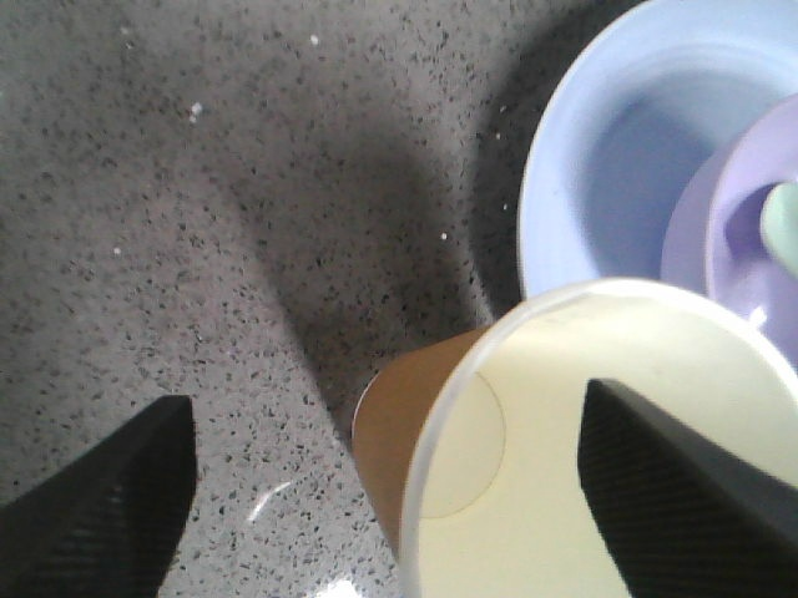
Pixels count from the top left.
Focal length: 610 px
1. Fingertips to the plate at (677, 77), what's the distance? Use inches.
I'd put it at 8.8 in.
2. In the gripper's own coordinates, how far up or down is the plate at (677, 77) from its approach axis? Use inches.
Move the gripper 2.0 in up.
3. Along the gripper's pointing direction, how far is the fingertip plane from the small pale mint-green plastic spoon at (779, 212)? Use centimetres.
14.6 cm in the pointing direction.
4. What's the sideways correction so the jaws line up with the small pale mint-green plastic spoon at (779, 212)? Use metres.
0.167 m right, more or less.
